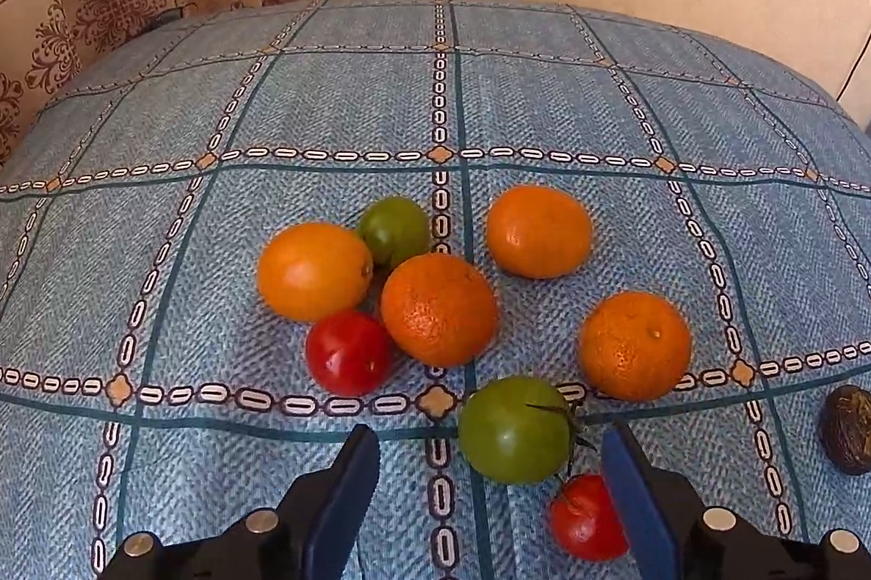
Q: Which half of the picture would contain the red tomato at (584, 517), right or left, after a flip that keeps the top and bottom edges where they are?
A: left
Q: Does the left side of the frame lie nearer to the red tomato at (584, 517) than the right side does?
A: no
